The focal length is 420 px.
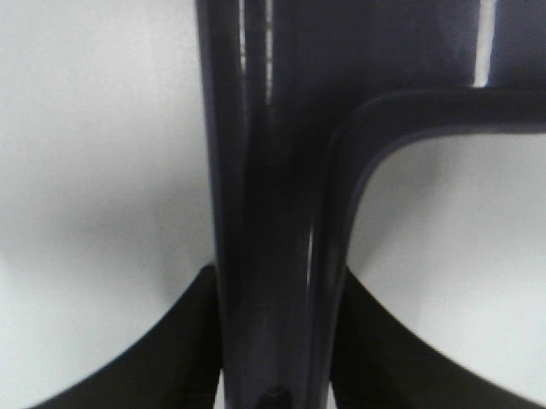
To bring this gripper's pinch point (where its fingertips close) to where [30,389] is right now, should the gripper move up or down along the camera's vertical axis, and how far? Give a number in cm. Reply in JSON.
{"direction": "down", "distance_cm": 3.6}

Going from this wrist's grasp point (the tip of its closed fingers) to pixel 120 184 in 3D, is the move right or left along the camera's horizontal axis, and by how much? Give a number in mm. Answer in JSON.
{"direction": "left", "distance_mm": 39}

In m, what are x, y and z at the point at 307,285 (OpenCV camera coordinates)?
(0.011, 0.031, 0.131)

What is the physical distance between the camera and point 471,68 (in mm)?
116

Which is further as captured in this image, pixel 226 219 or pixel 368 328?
pixel 226 219

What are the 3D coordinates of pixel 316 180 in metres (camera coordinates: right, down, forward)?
(0.013, -0.002, 0.121)

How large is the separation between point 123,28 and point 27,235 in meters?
0.062

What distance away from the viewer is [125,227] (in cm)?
11.5

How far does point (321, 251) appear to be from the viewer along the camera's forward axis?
12.9 cm

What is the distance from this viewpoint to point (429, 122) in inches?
4.65

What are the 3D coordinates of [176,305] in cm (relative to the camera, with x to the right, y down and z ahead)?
(-2.1, 2.7, 9.4)

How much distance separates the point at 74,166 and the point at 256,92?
0.050 metres

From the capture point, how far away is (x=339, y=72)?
11.1 cm

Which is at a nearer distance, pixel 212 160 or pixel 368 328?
pixel 368 328

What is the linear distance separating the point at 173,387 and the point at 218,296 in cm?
4.0

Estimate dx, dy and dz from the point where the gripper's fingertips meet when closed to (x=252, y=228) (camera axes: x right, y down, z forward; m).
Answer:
(-0.006, -0.019, 0.001)

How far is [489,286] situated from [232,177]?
0.286ft

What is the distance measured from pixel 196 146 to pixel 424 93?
0.210ft

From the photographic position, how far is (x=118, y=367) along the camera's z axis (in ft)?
0.233

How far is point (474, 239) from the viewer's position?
0.406ft

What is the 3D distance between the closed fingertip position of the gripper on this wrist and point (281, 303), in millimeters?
12

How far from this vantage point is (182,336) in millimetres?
82

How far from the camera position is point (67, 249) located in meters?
0.117

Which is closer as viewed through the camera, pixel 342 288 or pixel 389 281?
pixel 342 288

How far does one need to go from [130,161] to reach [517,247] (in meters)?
0.113
